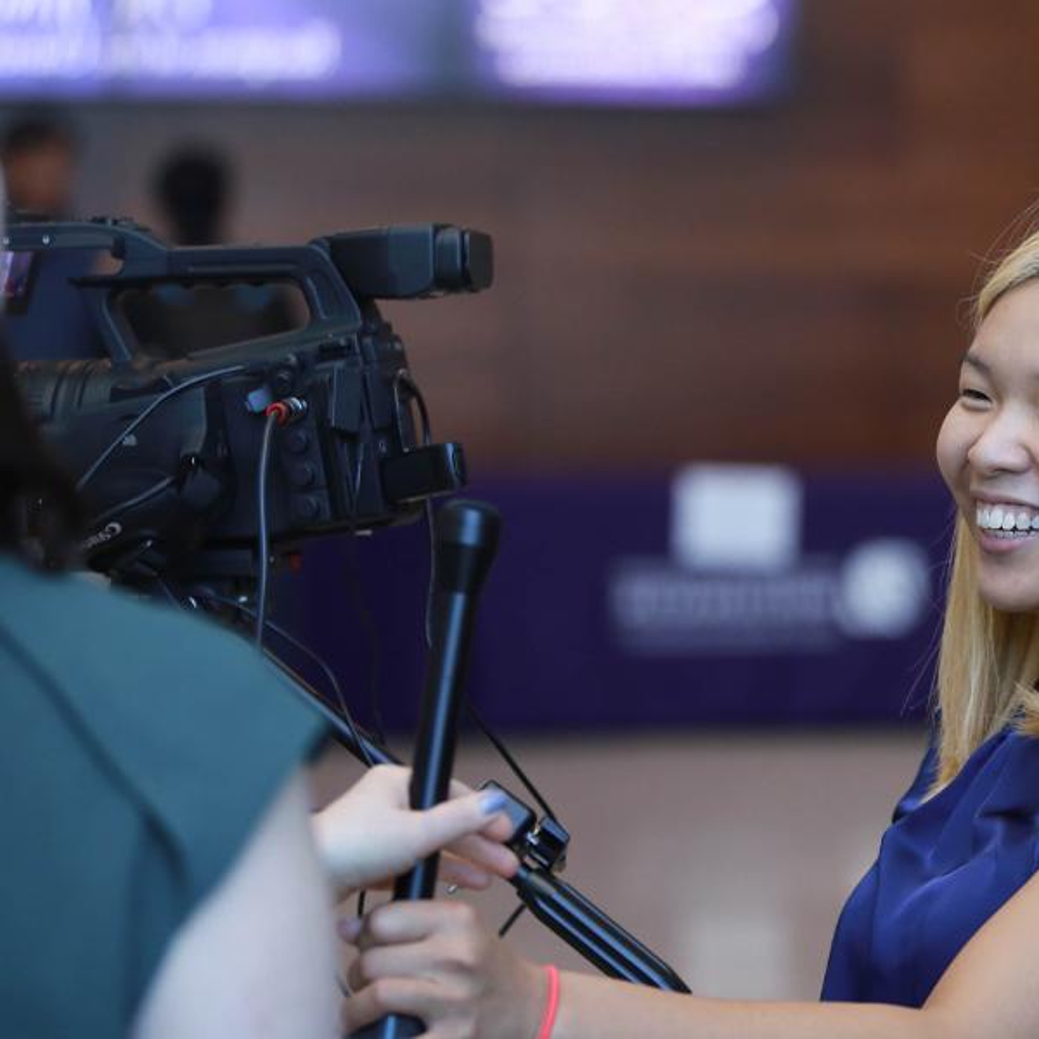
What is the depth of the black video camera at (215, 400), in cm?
376.5
